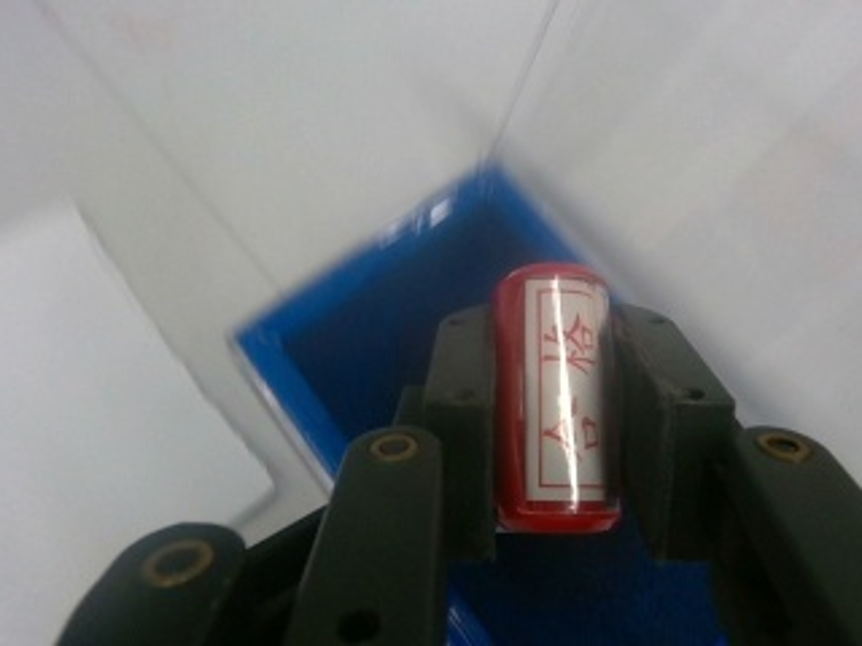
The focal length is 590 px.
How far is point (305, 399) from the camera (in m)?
0.139
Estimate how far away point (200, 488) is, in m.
0.145
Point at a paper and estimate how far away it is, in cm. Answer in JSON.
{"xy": [87, 450], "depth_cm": 14.7}
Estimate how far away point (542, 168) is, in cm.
17.9
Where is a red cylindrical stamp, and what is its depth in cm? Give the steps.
Location: (550, 300)
Endpoints: (553, 264), (558, 531)
Span in pixels = √((558 − 553)² + (531 − 264)²) = 267 px
Physical span ≈ 4.3 cm
Depth = focal length × physical span / span in pixels = 590 × 4.3 / 267 = 9.5 cm
